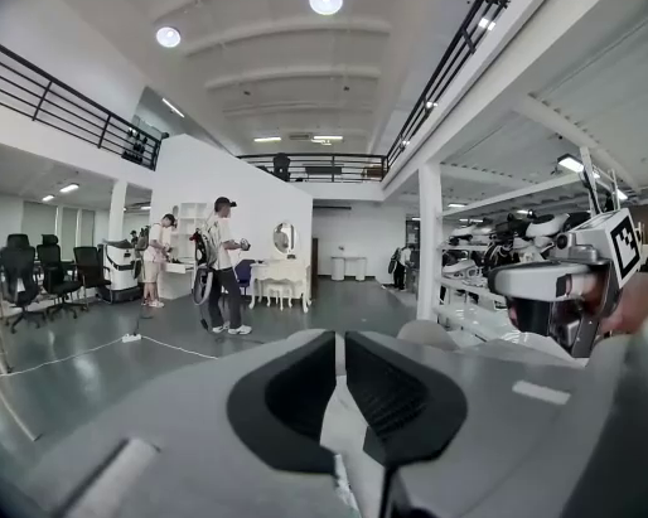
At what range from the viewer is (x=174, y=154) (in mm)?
3499

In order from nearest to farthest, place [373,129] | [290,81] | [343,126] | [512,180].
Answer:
[512,180] → [290,81] → [373,129] → [343,126]

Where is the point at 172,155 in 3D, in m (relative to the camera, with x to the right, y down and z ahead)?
(-3.680, -2.346, 3.504)

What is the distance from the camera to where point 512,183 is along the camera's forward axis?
2828mm

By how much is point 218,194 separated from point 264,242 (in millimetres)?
1400

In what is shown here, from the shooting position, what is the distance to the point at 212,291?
230.1cm

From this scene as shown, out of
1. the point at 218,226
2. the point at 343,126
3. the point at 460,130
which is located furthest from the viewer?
the point at 343,126

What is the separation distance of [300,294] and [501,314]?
3134 mm

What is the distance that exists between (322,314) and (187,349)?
2044mm

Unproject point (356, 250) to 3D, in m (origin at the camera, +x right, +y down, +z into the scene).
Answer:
(1.014, -0.274, 5.949)

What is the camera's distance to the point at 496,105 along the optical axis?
94.5cm

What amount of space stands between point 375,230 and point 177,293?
5486 mm

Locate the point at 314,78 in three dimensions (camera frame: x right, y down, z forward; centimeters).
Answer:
(-40.1, -555.6, 441.6)

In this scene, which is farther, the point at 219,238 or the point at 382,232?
the point at 382,232

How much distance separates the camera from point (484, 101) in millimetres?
995

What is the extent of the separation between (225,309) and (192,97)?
6.444m

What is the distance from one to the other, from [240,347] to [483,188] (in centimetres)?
541.2

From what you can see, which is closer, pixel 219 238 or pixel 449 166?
pixel 219 238

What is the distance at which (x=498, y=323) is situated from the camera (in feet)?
5.169

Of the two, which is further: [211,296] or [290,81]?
[290,81]

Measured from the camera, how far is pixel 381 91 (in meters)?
4.408

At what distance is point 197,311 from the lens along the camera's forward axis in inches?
112.97

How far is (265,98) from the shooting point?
528.0cm
